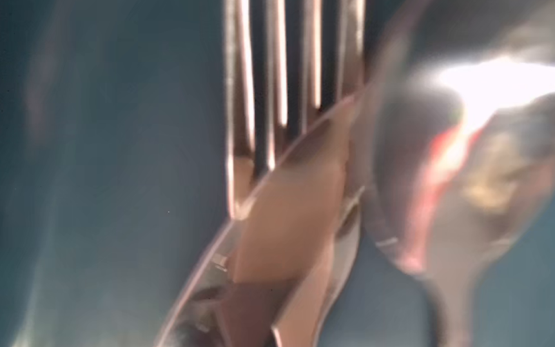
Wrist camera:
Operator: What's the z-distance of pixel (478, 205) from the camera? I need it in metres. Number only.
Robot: 0.078
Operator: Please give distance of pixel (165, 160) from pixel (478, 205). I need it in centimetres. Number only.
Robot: 5.6
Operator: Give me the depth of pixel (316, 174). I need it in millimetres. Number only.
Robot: 78
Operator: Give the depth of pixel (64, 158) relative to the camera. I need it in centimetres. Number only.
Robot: 7.5
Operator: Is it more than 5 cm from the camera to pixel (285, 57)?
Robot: Yes.
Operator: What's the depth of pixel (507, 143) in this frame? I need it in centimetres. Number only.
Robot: 7.5
